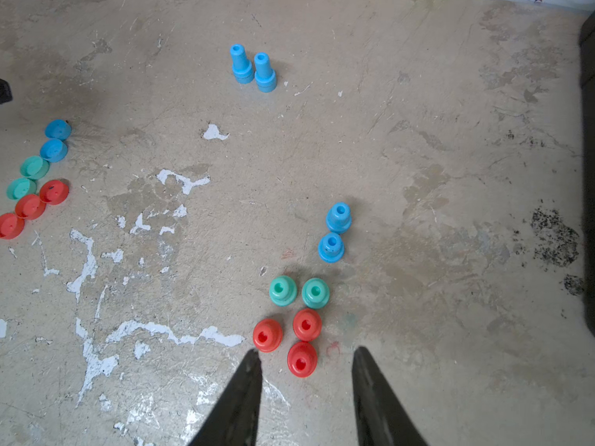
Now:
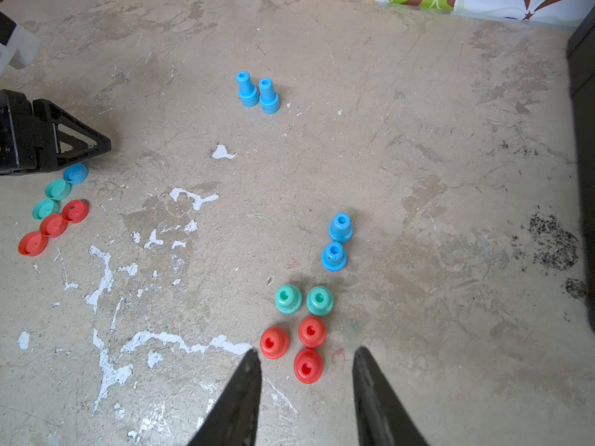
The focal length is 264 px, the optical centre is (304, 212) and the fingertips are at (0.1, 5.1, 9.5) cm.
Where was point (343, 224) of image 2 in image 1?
[342, 214]
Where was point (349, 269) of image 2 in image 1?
[346, 260]
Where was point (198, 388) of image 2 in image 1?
[188, 379]
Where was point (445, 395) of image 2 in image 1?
[440, 390]
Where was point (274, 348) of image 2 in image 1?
[267, 342]
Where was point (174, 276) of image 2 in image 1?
[162, 264]
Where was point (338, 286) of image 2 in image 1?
[335, 277]
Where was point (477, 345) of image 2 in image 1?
[473, 341]
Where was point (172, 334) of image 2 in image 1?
[160, 324]
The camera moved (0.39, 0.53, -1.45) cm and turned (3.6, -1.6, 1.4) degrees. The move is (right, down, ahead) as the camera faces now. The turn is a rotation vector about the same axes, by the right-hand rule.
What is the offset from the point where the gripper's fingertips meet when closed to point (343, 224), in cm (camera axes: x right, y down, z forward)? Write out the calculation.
Match in image 1: (342, 214)
Lens distortion: small
Without the rotation = (342, 214) rotated by (-3.6, 1.6, -1.4) degrees = (350, 230)
Parallax in x = 350 - 343 = 7 px, too small to triangulate
Depth ≈ 25.7 cm
Right of the camera = (x - centre x) × depth / focal length = (343 - 304) × 25.7 / 264 = 3.8 cm
Down from the camera = (y - centre y) × depth / focal length = (224 - 212) × 25.7 / 264 = 1.2 cm
Offset = (right, down, depth) - fingertips = (3.8, 1.2, 25.7) - (0.1, 5.1, 9.5) = (3.7, -3.9, 16.2) cm
If I closed now, would that point be between the fingertips? no
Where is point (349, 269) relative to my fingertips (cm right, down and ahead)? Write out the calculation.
Match in image 1: (346, 260)
Lens distortion: small
Without the rotation = (346, 260) rotated by (-3.6, 1.6, -1.4) degrees = (356, 276)
Parallax in x = 356 - 349 = 7 px, too small to triangulate
Depth ≈ 27.6 cm
Right of the camera ≈ 4.7 cm
Down from the camera ≈ 5.5 cm
Offset = (right, down, depth) - fingertips = (4.7, 5.5, 27.6) - (0.1, 5.1, 9.5) = (4.6, 0.4, 18.1) cm
If I closed now, would that point be between the fingertips? no
